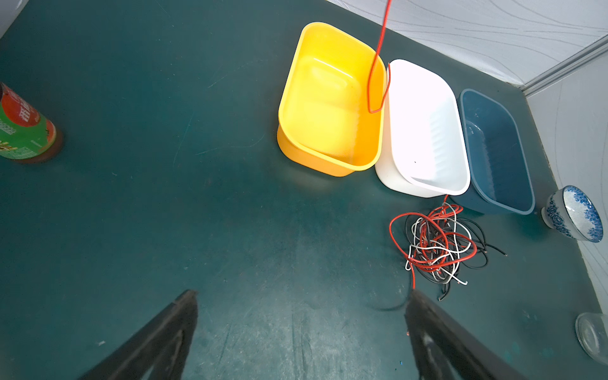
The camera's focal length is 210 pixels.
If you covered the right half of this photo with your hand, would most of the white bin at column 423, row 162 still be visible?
No
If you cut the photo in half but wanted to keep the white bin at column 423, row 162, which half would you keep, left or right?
Right
